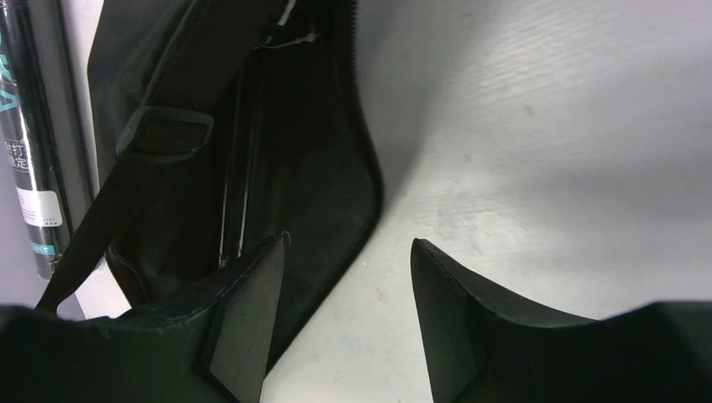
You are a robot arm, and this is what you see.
Q1. At what distance from the camera does the white barcode label located at (38, 201) appear? No need to be exact.
A1. About 15 inches

Q2. Wider than 3 inches? I mean the white barcode label located at (38, 201). Write 1 for yes and 0 for no.
A2. 0

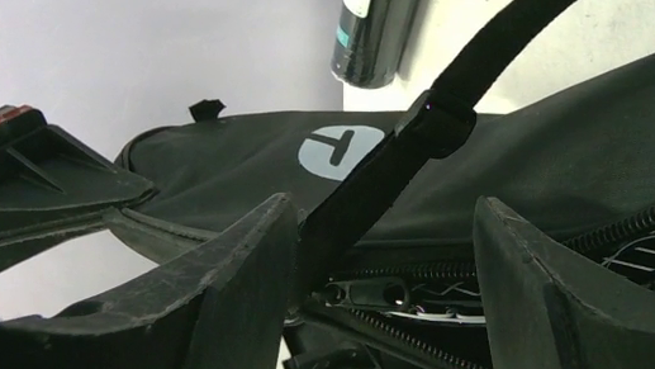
Q3. At what distance from the camera does the plastic buckle located at (433, 127) appear? No need to be exact.
A3. About 6 inches

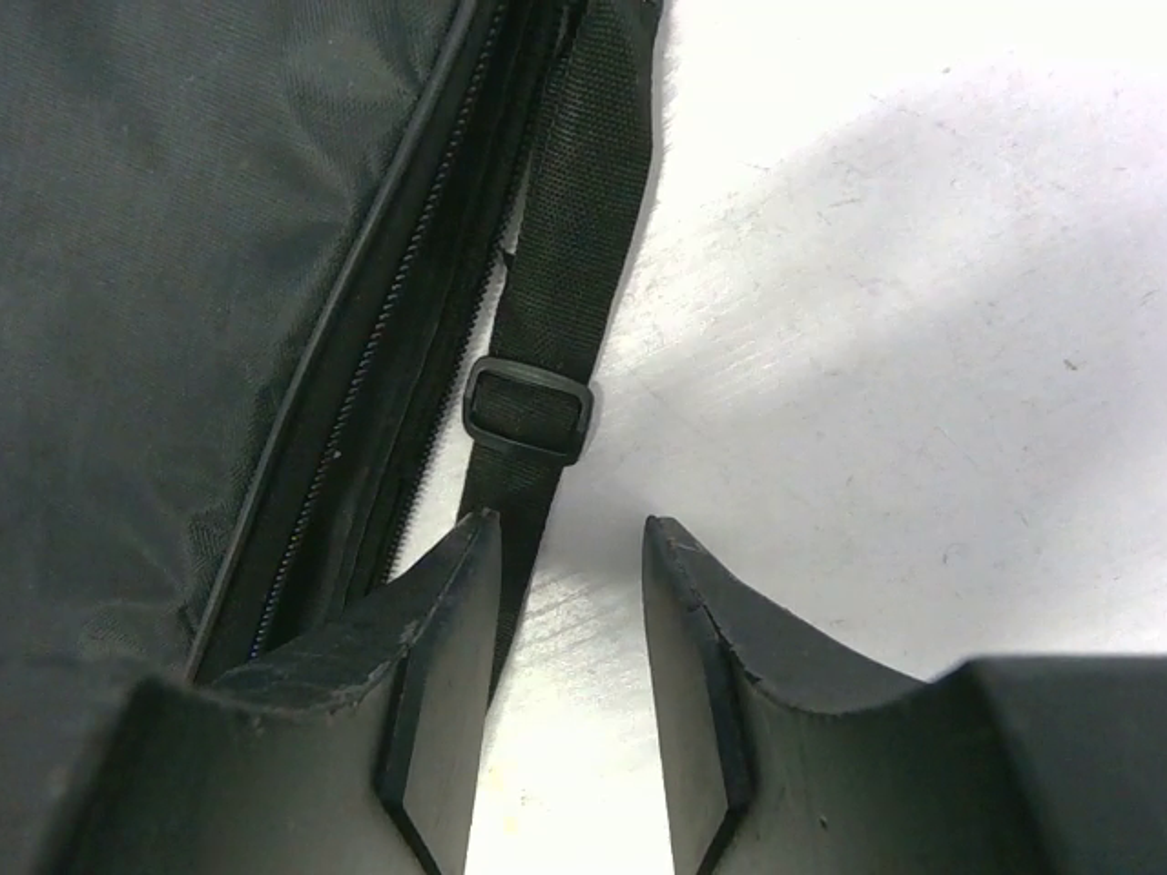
Q4. At what distance from the camera does the plastic buckle located at (529, 374) appear? No need to be exact.
A4. About 6 inches

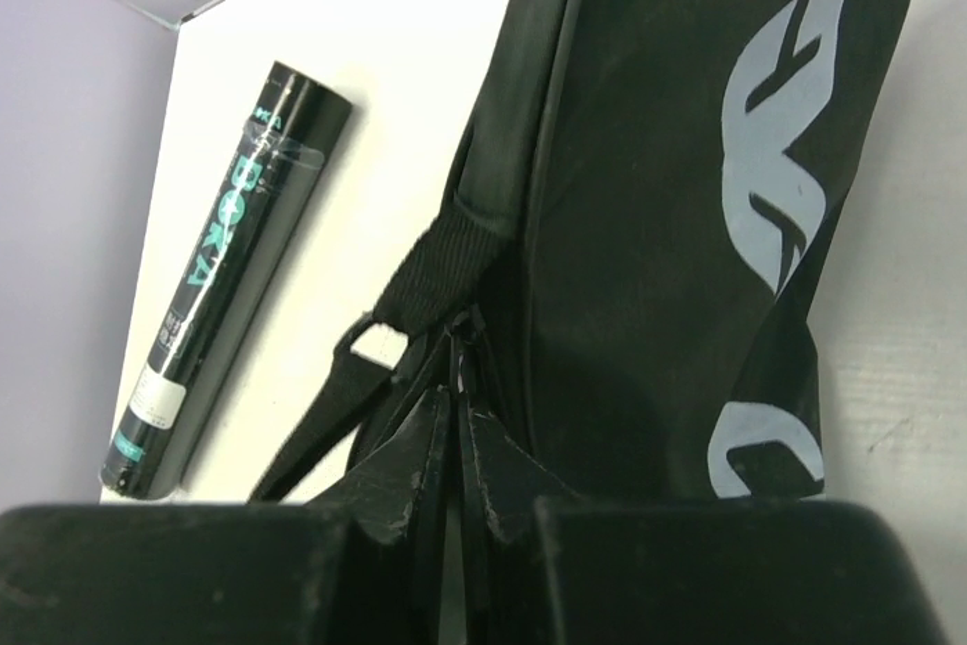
Q5. At what distance from the camera does the white barcode label located at (157, 400) appear? No need to be exact.
A5. About 20 inches

